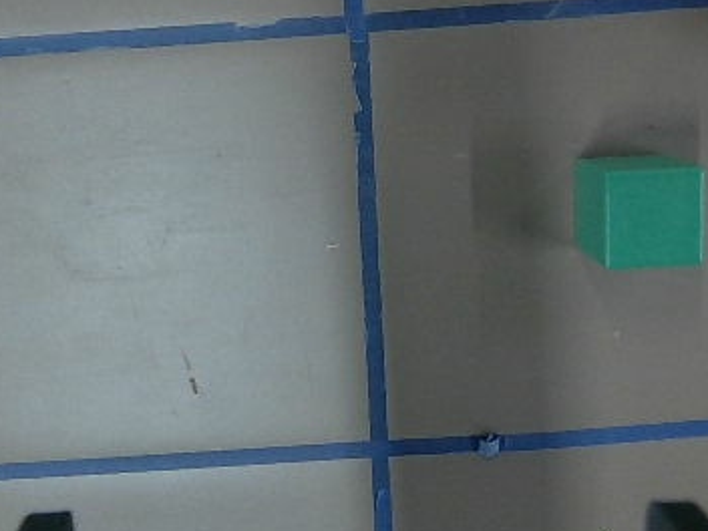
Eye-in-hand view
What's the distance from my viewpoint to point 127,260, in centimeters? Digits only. 50.4
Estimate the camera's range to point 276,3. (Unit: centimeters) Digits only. 47.6
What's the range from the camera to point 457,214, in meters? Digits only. 0.510
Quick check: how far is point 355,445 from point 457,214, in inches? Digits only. 5.7
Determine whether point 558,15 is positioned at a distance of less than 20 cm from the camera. no
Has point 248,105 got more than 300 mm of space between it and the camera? yes
